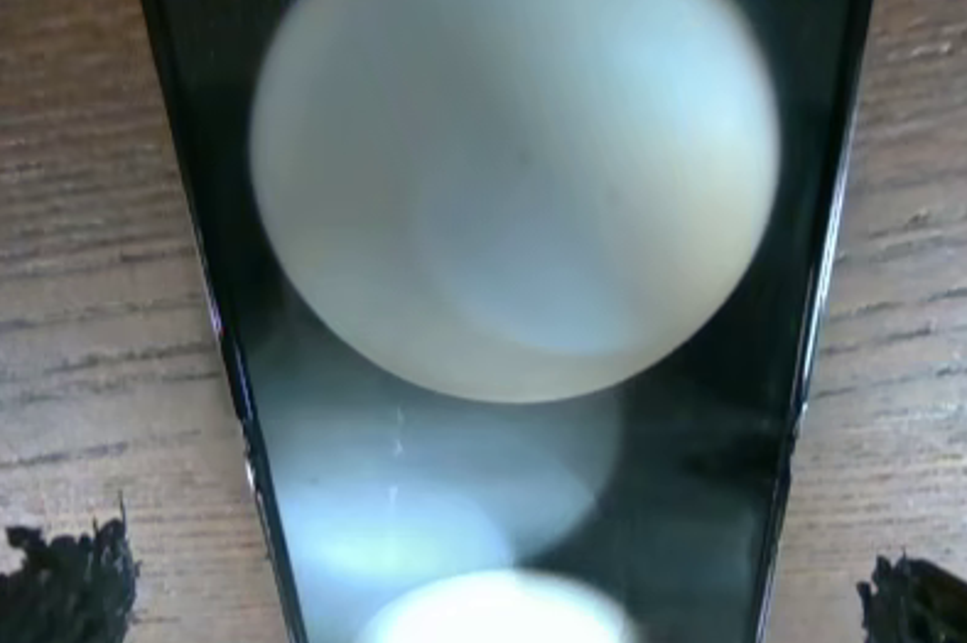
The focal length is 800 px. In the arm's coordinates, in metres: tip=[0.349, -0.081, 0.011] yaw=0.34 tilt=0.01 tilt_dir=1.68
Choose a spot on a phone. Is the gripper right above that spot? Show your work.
Phone: at (523, 546)
Where the gripper would land: (510, 494)
Error right in the image: about 0.002 m
Error up in the image: about -0.010 m
Image right, in the arm's axes = (cos(yaw), sin(yaw)) = (cos(0.34), sin(0.34)) = (0.943, 0.333)
Image up, in the arm's axes = (-sin(yaw), cos(yaw)) = (-0.333, 0.943)
Move = error right * image right + error up * image up = 0.002 * (0.943, 0.333) + (-0.010) * (-0.333, 0.943) = (0.005, -0.009) m
Target = tip + move = (0.349, -0.081) + (0.005, -0.009) = (0.354, -0.090) m
Distance to move = sqrt(0.005^2 + (-0.009)^2) = 0.010 m
Lined up (within 0.02 m)? 0.010 < 0.02, so yes
